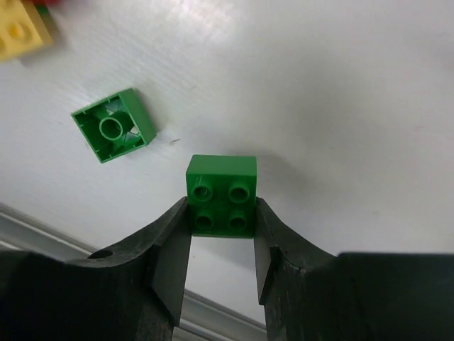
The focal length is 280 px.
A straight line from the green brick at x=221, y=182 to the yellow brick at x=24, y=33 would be 12.4 centimeters long.
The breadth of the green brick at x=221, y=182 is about 3.2 centimeters.
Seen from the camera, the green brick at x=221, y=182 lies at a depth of 12.7 centimeters.
